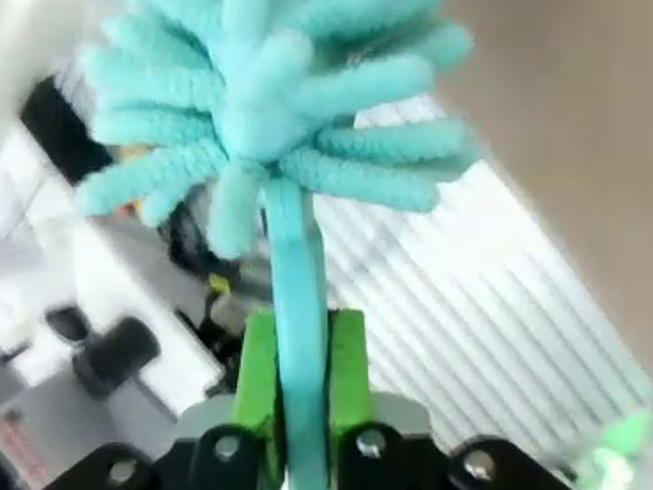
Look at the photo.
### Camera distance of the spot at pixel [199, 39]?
The camera is 4.1 inches from the spot at pixel [199, 39].

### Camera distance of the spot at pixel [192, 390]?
The camera is 34.1 inches from the spot at pixel [192, 390].

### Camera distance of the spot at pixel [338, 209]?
The camera is 28.5 inches from the spot at pixel [338, 209].

